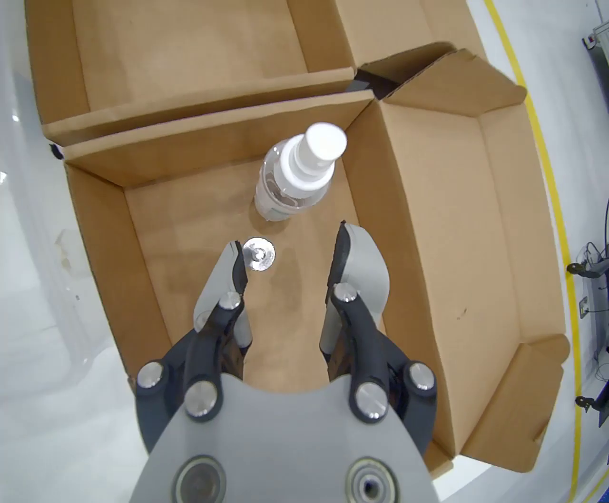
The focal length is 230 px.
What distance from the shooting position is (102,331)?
12.8 cm

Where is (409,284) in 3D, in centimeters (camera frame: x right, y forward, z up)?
(9.8, 19.3, -3.7)

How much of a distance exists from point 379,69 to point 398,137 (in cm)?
5.1

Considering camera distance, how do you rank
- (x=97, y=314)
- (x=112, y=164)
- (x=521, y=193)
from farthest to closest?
(x=521, y=193) → (x=112, y=164) → (x=97, y=314)

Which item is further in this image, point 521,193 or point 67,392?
point 521,193

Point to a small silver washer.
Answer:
[258, 255]

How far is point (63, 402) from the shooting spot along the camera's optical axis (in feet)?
0.610

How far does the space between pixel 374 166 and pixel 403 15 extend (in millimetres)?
187

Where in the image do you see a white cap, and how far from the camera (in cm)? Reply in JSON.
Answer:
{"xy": [298, 177], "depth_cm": 10.2}

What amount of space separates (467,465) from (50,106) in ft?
1.874

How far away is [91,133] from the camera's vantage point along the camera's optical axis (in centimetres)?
13.3

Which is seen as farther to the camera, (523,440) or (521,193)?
(521,193)

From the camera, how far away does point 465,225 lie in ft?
0.723

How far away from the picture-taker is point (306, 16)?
0.640 ft

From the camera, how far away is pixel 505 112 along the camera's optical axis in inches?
10.32

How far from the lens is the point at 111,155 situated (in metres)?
0.140

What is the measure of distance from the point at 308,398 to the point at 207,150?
0.175 m

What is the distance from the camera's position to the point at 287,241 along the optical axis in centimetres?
22.1

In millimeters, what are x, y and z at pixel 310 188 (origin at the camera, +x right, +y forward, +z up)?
(6, 106, 25)
